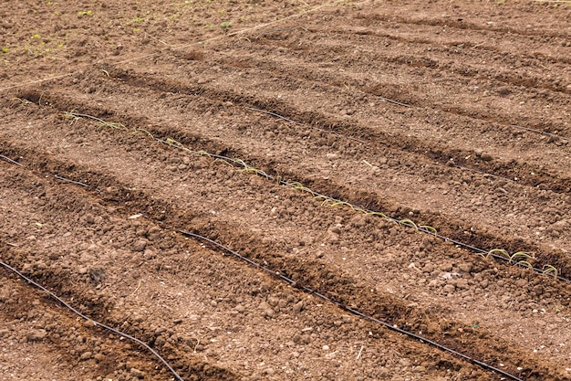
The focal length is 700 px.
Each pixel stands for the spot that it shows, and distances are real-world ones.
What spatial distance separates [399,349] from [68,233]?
2.47m

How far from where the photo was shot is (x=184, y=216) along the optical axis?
5070mm

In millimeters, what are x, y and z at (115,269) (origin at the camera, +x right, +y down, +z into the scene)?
(-1119, 522, 4582)

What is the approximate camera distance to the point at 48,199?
5.31m

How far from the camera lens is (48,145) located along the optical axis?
6031 millimetres

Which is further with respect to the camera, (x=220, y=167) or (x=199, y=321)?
(x=220, y=167)

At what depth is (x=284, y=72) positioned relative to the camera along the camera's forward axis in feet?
23.3

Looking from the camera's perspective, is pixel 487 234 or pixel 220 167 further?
pixel 220 167

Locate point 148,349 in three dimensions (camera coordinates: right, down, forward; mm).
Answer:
(-790, 914, 4012)

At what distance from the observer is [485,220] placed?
488cm

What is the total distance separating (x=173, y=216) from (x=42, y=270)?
0.99 meters

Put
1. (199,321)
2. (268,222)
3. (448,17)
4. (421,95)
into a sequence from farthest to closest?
1. (448,17)
2. (421,95)
3. (268,222)
4. (199,321)

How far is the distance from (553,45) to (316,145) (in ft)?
10.3

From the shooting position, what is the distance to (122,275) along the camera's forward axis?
14.9ft

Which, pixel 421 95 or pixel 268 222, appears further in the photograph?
pixel 421 95

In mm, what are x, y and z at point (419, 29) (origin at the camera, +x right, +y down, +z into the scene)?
(1529, -1837, 7973)

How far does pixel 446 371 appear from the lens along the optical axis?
150 inches

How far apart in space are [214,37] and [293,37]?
930mm

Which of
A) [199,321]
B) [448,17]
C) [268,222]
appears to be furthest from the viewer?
[448,17]

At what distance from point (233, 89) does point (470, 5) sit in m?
3.50

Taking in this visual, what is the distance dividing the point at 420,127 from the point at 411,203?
1.15 m

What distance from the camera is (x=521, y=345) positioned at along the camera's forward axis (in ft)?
12.8

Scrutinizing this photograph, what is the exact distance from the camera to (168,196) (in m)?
5.29
